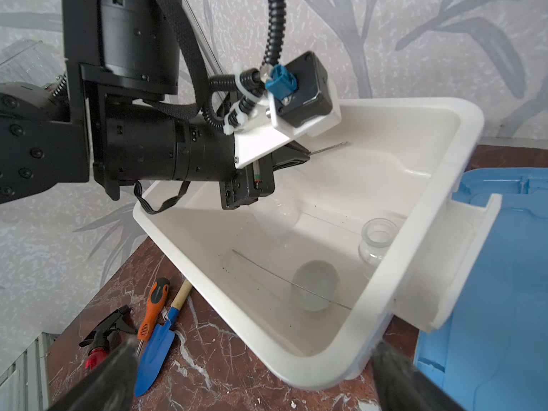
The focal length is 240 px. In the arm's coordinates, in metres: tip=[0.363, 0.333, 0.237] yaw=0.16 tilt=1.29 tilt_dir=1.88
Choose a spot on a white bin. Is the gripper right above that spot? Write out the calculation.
White bin: at (392, 176)
Going straight down, the gripper lands at: (293, 384)
Offset right in the image ≈ 0.118 m
Offset up in the image ≈ 0.183 m
Image right, in the arm's axes = (cos(yaw), sin(yaw)) = (cos(0.16), sin(0.16)) = (0.987, 0.159)
Image up, in the arm's axes = (-sin(yaw), cos(yaw)) = (-0.159, 0.987)
Move = offset right * image right + offset up * image up = 0.118 * (0.987, 0.159) + 0.183 * (-0.159, 0.987) = (0.087, 0.199) m
New position = tip + move = (0.363, 0.333) + (0.087, 0.199) = (0.450, 0.532) m
Distance to move = sqrt(0.087^2 + 0.199^2) = 0.217 m
Lined up (within 0.02 m)? 0.217 >= 0.02, so no
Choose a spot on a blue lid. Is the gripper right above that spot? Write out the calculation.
Blue lid: at (513, 356)
Going straight down, the gripper lands at: (293, 384)
Offset right in the image ≈ 0.151 m
Offset up in the image ≈ 0.034 m
Image right, in the arm's axes = (cos(yaw), sin(yaw)) = (cos(0.16), sin(0.16)) = (0.987, 0.159)
Image up, in the arm's axes = (-sin(yaw), cos(yaw)) = (-0.159, 0.987)
Move = offset right * image right + offset up * image up = 0.151 * (0.987, 0.159) + 0.034 * (-0.159, 0.987) = (0.144, 0.058) m
New position = tip + move = (0.363, 0.333) + (0.144, 0.058) = (0.507, 0.391) m
Distance to move = sqrt(0.144^2 + 0.058^2) = 0.155 m
Lined up (within 0.02 m)? 0.155 >= 0.02, so no
